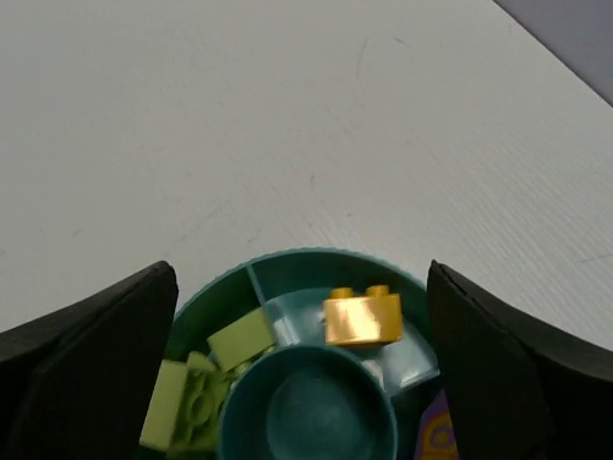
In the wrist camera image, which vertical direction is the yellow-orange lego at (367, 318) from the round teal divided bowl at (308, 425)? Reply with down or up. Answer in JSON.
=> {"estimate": "up"}
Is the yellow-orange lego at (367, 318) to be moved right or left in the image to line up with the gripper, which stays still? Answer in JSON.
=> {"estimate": "left"}
